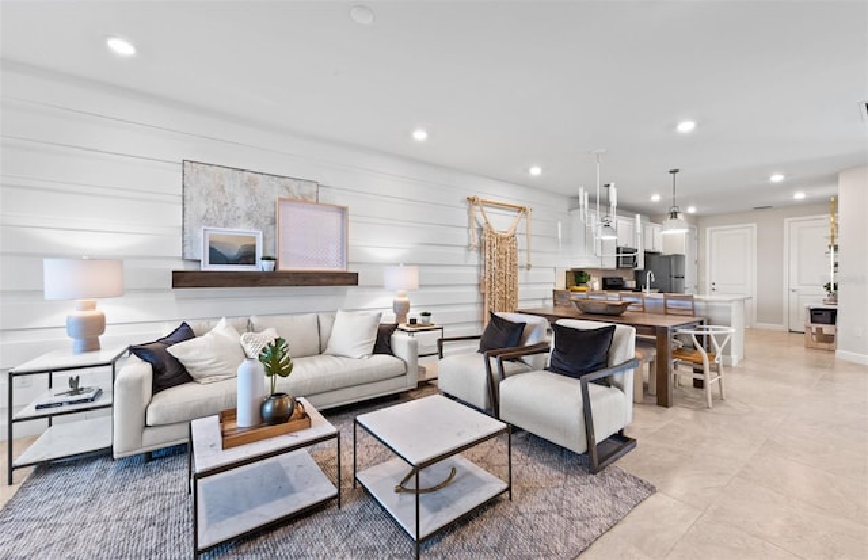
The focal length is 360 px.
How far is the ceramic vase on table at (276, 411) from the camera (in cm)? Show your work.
Edges: (261, 409), (294, 409)
Real span ~ 17.3 cm
Span in the image = 294 - 261 = 33 px
Depth = focal length * real span / span in the image = 360 * 17.3 / 33 = 188.7 cm
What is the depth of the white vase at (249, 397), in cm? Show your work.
Edges: (252, 358), (249, 428)
Real span ~ 36.0 cm
Span in the image = sqrt((252 - 249)**2 + (428 - 358)**2) = 70 px
Depth = focal length * real span / span in the image = 360 * 36.0 / 70 = 185.1 cm
